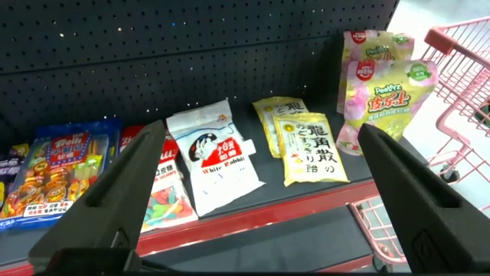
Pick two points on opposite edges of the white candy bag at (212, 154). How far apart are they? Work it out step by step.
Real size: about 12.3 cm
Opposite edges: (186, 166), (243, 140)
Apparent size = sqrt((243 - 186)^2 + (166 - 140)^2) = 63 px
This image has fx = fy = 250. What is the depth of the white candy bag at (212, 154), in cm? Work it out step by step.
Distance from the camera = focal length * real size / apparent size = 250 * 12.3 / 63 = 48.8 cm
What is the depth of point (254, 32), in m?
0.525
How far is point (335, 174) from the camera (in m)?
0.505
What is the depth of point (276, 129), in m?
0.571
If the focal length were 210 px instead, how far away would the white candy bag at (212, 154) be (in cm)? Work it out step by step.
Distance from the camera = focal length * real size / apparent size = 210 * 12.3 / 63 = 41.0 cm
